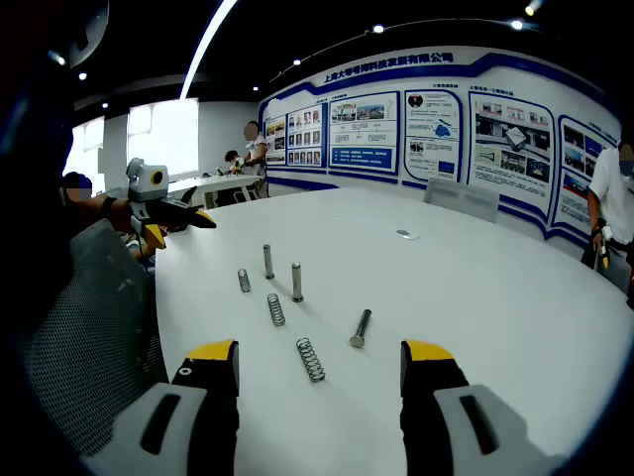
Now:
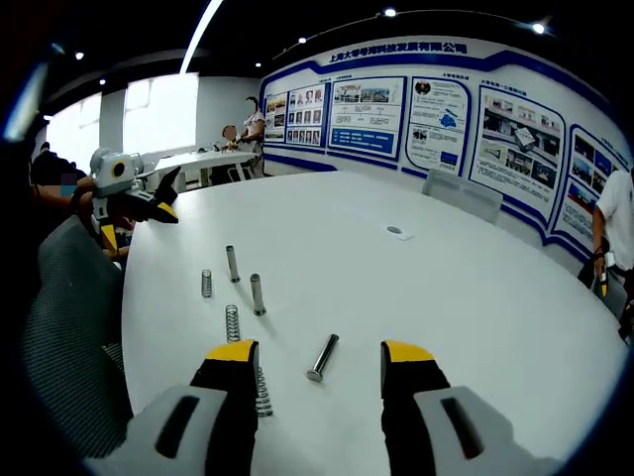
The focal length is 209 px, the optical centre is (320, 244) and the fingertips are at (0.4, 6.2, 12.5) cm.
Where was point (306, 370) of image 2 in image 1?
[348, 338]
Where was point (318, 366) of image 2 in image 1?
[359, 333]
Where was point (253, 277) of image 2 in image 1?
[294, 264]
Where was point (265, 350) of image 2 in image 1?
[308, 328]
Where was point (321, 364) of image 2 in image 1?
[361, 331]
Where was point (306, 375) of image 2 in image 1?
[348, 343]
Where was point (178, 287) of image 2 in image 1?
[216, 285]
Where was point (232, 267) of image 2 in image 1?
[268, 265]
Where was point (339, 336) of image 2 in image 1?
[371, 312]
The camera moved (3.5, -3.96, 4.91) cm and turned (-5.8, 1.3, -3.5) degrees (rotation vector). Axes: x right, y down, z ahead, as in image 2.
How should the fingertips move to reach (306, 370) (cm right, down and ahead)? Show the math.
Same point in image 1: (348, 338)
Lens distortion: too large to triangulate
Depth by eye ≈ 18.7 cm
Right of the camera ≈ -1.5 cm
Down from the camera ≈ 12.9 cm
Offset = (right, down, depth) − fingertips = (-1.5, 12.9, 18.7) − (0.4, 6.2, 12.5) = (-1.9, 6.7, 6.2) cm
Between the fingers? no
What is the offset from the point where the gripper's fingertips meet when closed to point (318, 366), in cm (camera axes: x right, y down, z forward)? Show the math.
Same point in image 1: (359, 333)
Lens distortion: too large to triangulate
Depth by eye ≈ 18.1 cm
Right of the camera ≈ -0.2 cm
Down from the camera ≈ 12.0 cm
Offset = (right, down, depth) − fingertips = (-0.2, 12.0, 18.1) − (0.4, 6.2, 12.5) = (-0.6, 5.8, 5.6) cm
Between the fingers? no
